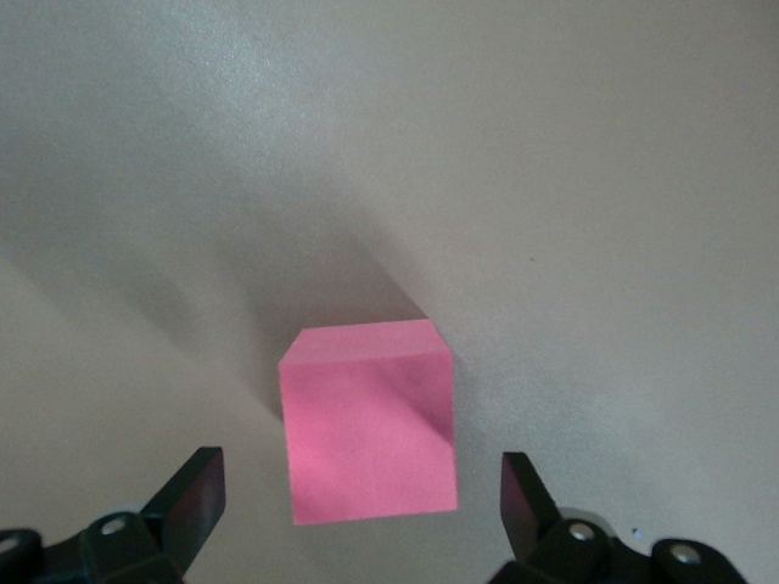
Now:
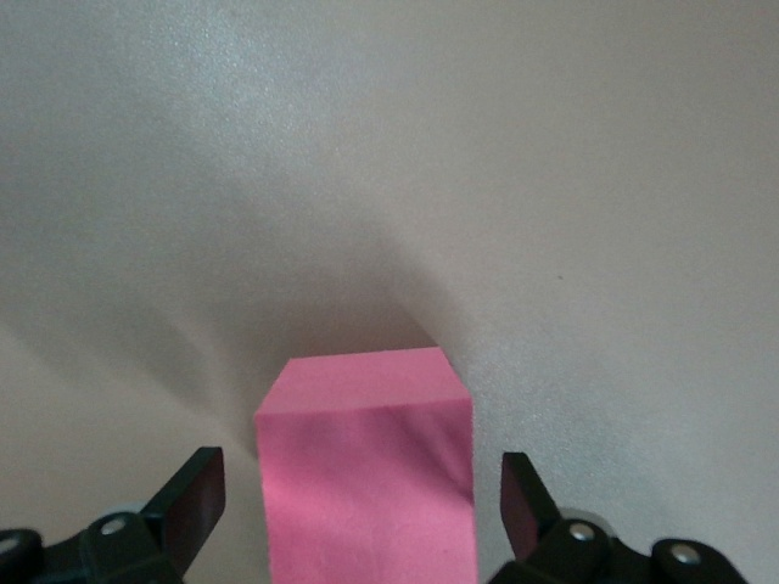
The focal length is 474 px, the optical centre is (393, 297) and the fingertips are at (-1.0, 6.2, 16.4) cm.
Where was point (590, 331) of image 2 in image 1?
[559, 305]
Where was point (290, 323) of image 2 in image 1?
[302, 298]
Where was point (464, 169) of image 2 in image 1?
[450, 167]
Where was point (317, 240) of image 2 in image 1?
[325, 228]
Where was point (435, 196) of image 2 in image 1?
[425, 190]
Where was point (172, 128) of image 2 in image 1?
[203, 134]
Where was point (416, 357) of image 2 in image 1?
[409, 326]
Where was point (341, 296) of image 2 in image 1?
[345, 275]
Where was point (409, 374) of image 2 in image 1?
[403, 337]
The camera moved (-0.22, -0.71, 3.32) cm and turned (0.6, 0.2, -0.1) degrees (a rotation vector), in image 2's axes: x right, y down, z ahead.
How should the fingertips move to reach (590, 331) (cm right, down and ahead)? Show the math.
Match in image 1: (559, 305)
Lens distortion: small
Without the rotation = (559, 305) rotated by (-0.6, -0.2, 0.1) degrees = (557, 310)
Parallax in x = 557 - 590 = -33 px
Pixels from centre = 557 - 393 = 164 px
Depth = (focal length × move right - pixels from centre × move ahead) / parallax = (474 × (-0.22) - 164 × 3.32) / (-33) = (-104.28 - 544.48) / (-33) = -648.76 / (-33) = 19.7 cm
Right of the camera = (x - centre x) × depth / focal length = (590 - 393) × 19.7 / 474 = 8.2 cm
Down from the camera = (y - centre y) × depth / focal length = (331 - 297) × 19.7 / 474 = 1.4 cm
From the fingertips = (right, down, depth) - fingertips = (8.2, 1.4, 19.7) - (-1.0, 6.2, 16.4) = (9.2, -4.8, 3.3) cm
Between the fingers? no
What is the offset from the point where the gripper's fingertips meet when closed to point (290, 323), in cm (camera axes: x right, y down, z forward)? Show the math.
Match in image 1: (302, 298)
Lens distortion: small
Without the rotation = (302, 298) rotated by (-0.6, -0.2, 0.1) degrees = (300, 303)
Parallax in y = 303 - 323 = -20 px
Pixels from centre = 303 - 297 = 6 px
Depth = (focal length × move down - pixels from centre × move ahead) / parallax = (474 × (-0.71) - 6 × 3.32) / (-20) = (-336.54 - 19.92) / (-20) = -356.46 / (-20) = 17.8 cm
Right of the camera = (x - centre x) × depth / focal length = (290 - 393) × 17.8 / 474 = -3.9 cm
Down from the camera = (y - centre y) × depth / focal length = (323 - 297) × 17.8 / 474 = 1.0 cm
From the fingertips = (right, down, depth) - fingertips = (-3.9, 1.0, 17.8) - (-1.0, 6.2, 16.4) = (-2.9, -5.2, 1.4) cm
Between the fingers? no
